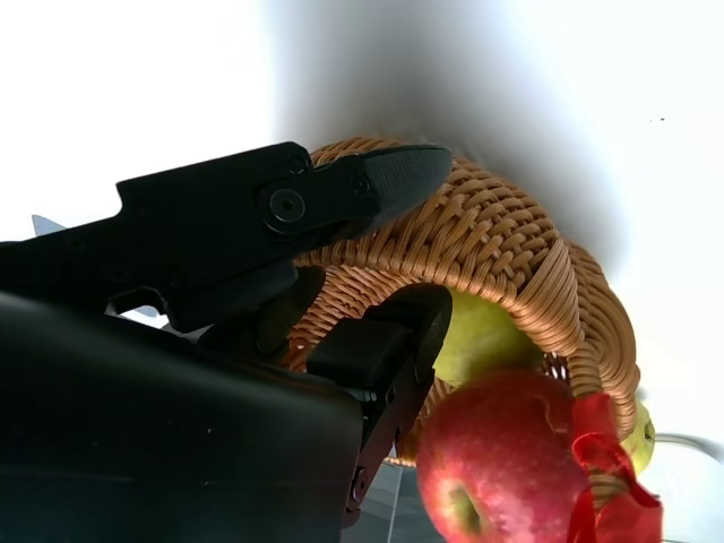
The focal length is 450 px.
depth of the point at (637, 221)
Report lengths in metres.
around 0.211 m
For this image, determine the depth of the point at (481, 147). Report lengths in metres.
around 0.197 m
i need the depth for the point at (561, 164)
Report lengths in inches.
around 7.7 in
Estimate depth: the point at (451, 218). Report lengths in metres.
around 0.139 m
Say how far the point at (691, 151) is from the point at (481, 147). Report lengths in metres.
around 0.084 m
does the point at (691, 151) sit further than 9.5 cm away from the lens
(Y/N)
Y
